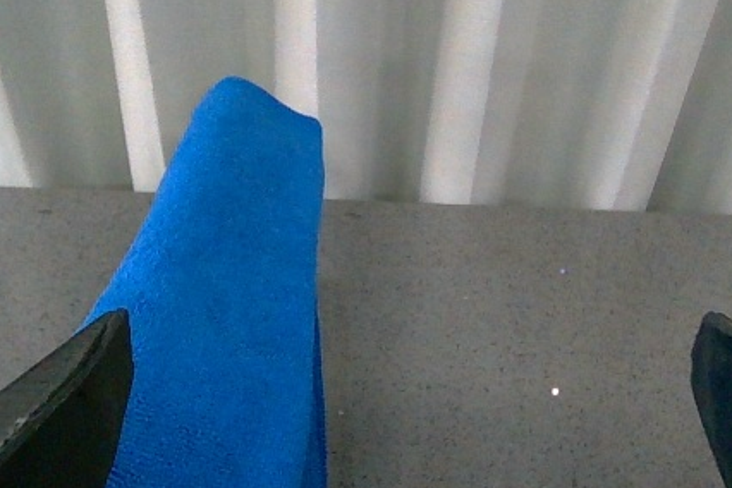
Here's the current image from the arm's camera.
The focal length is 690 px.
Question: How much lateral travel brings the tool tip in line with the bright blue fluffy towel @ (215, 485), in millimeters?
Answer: left by 56 millimetres

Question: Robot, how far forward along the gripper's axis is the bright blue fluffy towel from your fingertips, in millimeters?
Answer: roughly 88 millimetres

